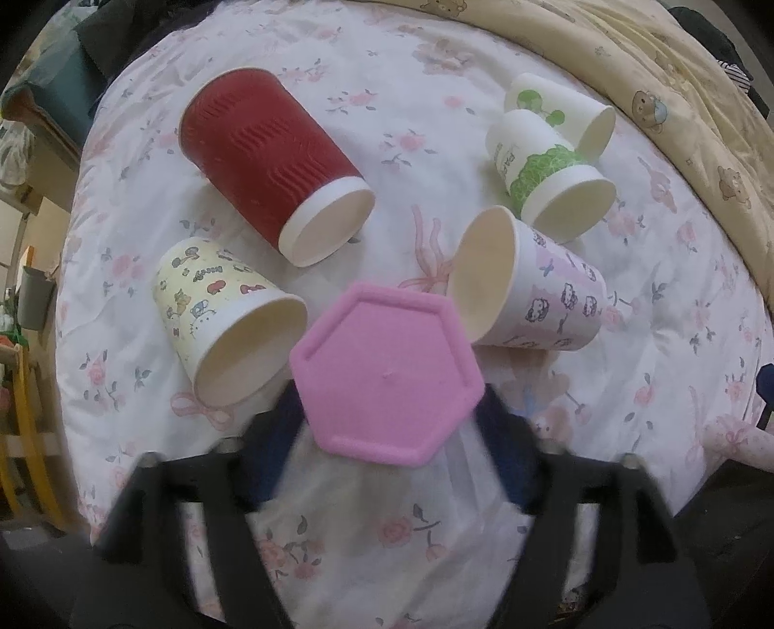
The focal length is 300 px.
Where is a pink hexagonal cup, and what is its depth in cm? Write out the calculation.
Position in the image: (385, 370)
Edges: (303, 407), (469, 344)
Span in the image = sqrt((469 - 303)^2 + (407 - 344)^2) = 178 px
Actual span: about 4.7 cm
Depth = focal length * actual span / span in the image = 300 * 4.7 / 178 = 7.9 cm
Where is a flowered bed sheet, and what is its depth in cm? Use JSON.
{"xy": [361, 545], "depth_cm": 13.3}
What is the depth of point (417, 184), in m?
0.191
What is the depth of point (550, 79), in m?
0.213
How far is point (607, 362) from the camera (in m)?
0.157
